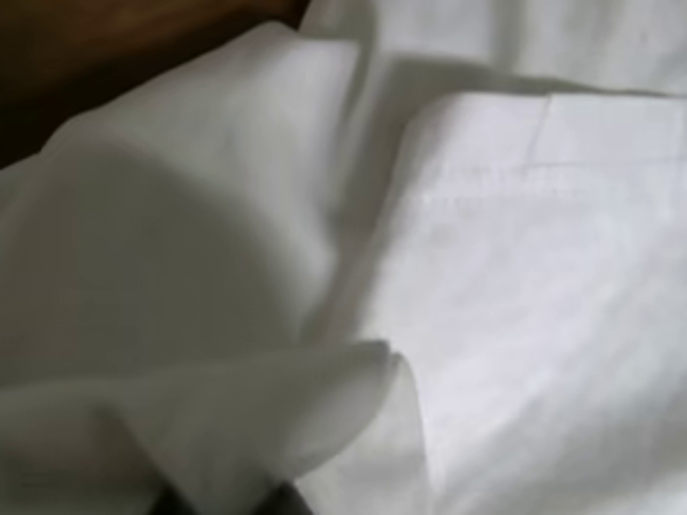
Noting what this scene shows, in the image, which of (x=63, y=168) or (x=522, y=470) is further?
(x=522, y=470)

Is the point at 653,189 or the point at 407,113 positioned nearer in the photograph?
the point at 407,113

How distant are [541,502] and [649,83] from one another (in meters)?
0.11

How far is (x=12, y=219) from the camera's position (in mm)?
147

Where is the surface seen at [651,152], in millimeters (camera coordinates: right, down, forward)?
(75, -26, 199)

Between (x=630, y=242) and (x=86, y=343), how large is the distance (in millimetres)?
131

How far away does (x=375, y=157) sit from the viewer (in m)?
0.16

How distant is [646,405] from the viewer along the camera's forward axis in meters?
0.19

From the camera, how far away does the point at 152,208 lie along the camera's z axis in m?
0.15

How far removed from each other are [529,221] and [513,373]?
34 mm

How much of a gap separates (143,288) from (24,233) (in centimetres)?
2.8

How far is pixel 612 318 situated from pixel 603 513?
45 millimetres

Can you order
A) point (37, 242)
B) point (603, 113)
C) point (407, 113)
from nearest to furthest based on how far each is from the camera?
point (37, 242) < point (407, 113) < point (603, 113)

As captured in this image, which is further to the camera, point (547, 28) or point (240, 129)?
point (547, 28)

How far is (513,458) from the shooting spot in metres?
0.17

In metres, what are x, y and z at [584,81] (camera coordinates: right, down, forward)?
(0.057, -0.043, 0.191)

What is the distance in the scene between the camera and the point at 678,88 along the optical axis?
0.21 meters

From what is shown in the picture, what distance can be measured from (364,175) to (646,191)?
0.08 metres

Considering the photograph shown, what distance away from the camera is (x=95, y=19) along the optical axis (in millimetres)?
166

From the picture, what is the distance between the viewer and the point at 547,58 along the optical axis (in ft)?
0.61

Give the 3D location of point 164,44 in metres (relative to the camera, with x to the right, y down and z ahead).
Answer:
(-0.043, -0.050, 0.172)

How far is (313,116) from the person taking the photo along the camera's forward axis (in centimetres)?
15.9

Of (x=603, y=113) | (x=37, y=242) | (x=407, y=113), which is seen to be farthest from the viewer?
(x=603, y=113)
